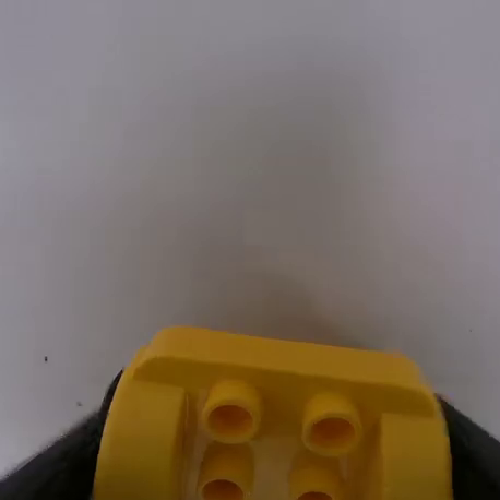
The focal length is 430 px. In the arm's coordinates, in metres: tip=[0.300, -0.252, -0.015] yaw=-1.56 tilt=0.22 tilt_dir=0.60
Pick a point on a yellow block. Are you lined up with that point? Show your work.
Yellow block: at (278, 355)
Going straight down, the gripper lands at: (273, 420)
Error right in the picture ≈ 0.002 m
Error up in the picture ≈ 0.024 m
Picture right, in the arm's axes = (cos(yaw), sin(yaw)) = (cos(-1.56), sin(-1.56)) = (0.011, -1.000)
Picture up, in the arm's axes = (-sin(yaw), cos(yaw)) = (1.000, 0.011)
Move = error right × picture right + error up × picture up = 0.002 × (0.011, -1.000) + 0.024 × (1.000, 0.011) = (0.024, -0.002) m
New position = tip + move = (0.300, -0.252) + (0.024, -0.002) = (0.324, -0.254) m
Length of the move = √(0.024² + (-0.002)²) = 0.024 m
Lined up (within 0.02 m)? 0.024 ≥ 0.02, so no
